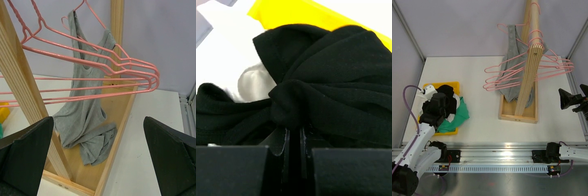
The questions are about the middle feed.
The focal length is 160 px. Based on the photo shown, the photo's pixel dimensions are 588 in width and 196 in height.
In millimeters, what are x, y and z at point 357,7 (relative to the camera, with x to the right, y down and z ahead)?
(145, -207, 360)

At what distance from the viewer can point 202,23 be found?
0.34 m

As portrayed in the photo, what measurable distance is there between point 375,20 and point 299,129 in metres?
0.37

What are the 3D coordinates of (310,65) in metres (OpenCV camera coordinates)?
(0.012, -0.025, 0.120)

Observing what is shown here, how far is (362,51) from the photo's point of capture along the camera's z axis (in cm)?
12.4

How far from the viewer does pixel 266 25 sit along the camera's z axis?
1.026ft

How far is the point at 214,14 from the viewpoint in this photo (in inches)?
6.34

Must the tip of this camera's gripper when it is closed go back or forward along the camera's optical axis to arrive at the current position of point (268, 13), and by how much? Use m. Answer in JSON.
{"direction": "forward", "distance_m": 0.153}

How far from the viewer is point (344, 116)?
0.313 ft

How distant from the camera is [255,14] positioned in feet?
0.90

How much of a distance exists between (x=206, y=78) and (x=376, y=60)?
0.939 feet

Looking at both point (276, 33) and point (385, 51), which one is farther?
point (276, 33)

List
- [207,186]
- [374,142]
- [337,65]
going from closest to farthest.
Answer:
[207,186], [374,142], [337,65]

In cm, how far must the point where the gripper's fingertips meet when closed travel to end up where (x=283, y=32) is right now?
8.3

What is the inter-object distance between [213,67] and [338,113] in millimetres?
283

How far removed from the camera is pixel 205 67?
30.6 cm

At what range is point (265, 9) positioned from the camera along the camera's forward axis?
0.29 meters

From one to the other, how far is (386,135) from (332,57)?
2.59 inches

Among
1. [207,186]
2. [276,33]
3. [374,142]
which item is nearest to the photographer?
[207,186]

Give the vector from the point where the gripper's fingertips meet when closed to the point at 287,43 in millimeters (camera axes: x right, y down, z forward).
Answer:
(-9, -71, 0)

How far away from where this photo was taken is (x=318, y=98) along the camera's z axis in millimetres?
97

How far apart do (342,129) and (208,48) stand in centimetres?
32.2

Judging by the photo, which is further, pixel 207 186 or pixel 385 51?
pixel 385 51

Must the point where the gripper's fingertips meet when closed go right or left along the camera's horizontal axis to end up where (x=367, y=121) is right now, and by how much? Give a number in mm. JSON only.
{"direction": "right", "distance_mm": 43}

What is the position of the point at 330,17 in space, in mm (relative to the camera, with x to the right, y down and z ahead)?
(63, -139, 273)

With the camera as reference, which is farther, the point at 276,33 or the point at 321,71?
the point at 276,33

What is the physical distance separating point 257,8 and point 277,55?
181 millimetres
